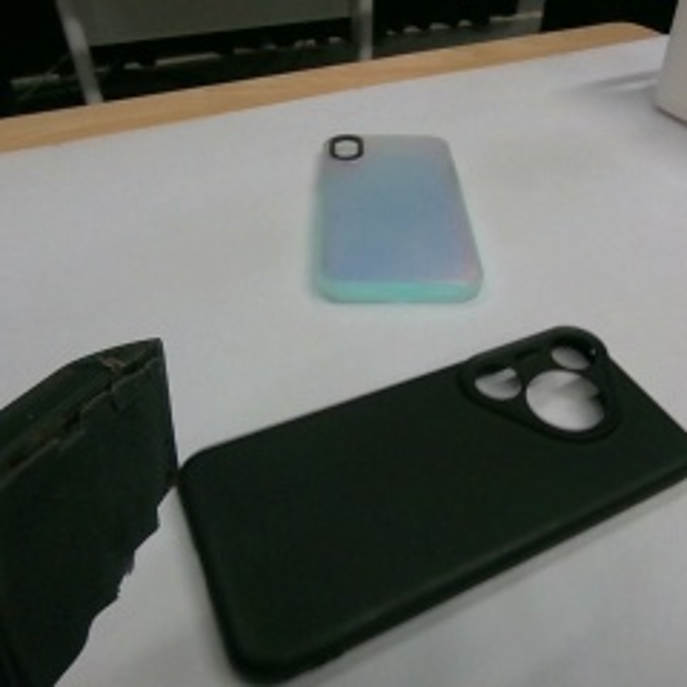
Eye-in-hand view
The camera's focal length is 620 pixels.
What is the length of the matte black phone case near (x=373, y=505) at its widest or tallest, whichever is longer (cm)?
16 cm
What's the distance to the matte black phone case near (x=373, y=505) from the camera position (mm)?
191 mm
